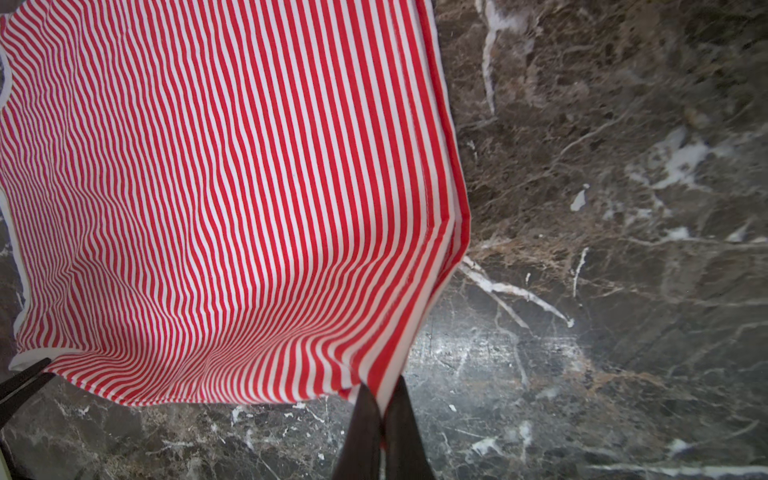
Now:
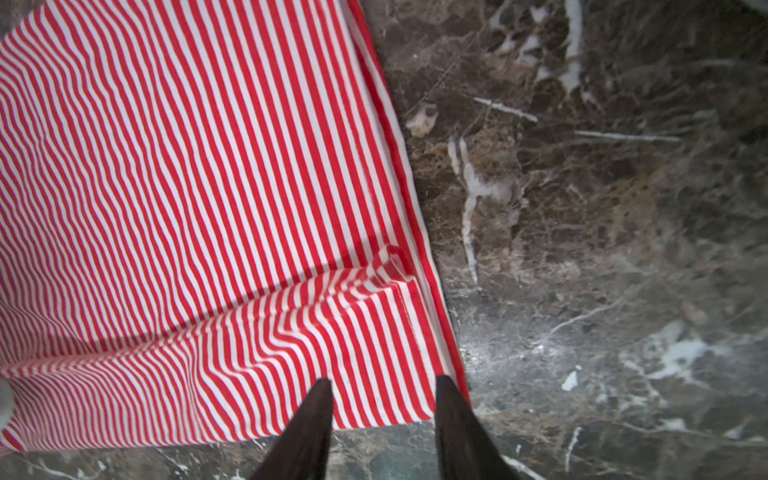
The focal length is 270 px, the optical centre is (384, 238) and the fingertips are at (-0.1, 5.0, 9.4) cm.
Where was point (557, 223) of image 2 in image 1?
[568, 46]
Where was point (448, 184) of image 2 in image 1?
[471, 22]
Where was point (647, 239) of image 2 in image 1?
[651, 51]
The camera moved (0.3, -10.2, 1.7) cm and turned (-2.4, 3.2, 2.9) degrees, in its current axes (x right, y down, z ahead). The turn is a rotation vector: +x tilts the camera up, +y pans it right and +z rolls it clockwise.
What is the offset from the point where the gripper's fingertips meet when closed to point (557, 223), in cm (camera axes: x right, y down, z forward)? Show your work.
Match in image 1: (568, 46)
Lens distortion: small
With the camera's turn undone = (568, 46) rotated by (2.4, -3.2, -2.9) degrees = (542, 27)
Shift in y = 27 - 223 = -196 px
Pixels from centre = 27 - 238 = -211 px
Depth = (focal length * move down - pixels from centre * move ahead) / shift = (270 * (-10.2) - (-211) * 1.7) / (-196) = (-2754 - (-358.7)) / (-196) = -2395.3 / (-196) = 12.2 cm
Right of the camera = (x - centre x) * depth / focal length = (557 - 384) * 12.2 / 270 = 7.8 cm
Down from the camera = (y - centre y) * depth / focal length = (223 - 238) * 12.2 / 270 = -0.7 cm
Offset = (right, down, depth) - fingertips = (7.8, -0.7, 12.2) - (-0.1, 5.0, 9.4) = (7.9, -5.7, 2.8) cm
If I closed now, would that point be between the fingertips? no
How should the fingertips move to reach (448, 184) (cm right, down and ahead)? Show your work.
Match in image 1: (471, 22)
Lens distortion: small
With the camera's turn undone = (471, 22) rotated by (2.4, -3.2, -2.9) degrees = (446, 2)
Shift in y = 2 - 184 = -182 px
Pixels from centre = 2 - 238 = -236 px
Depth = (focal length * move down - pixels from centre * move ahead) / shift = (270 * (-10.2) - (-236) * 1.7) / (-182) = (-2754 - (-401.2)) / (-182) = -2352.8 / (-182) = 12.9 cm
Right of the camera: about 3.1 cm
Down from the camera: about -2.4 cm
Offset = (right, down, depth) - fingertips = (3.1, -2.4, 12.9) - (-0.1, 5.0, 9.4) = (3.2, -7.4, 3.5) cm
If I closed now, would that point be between the fingertips? no
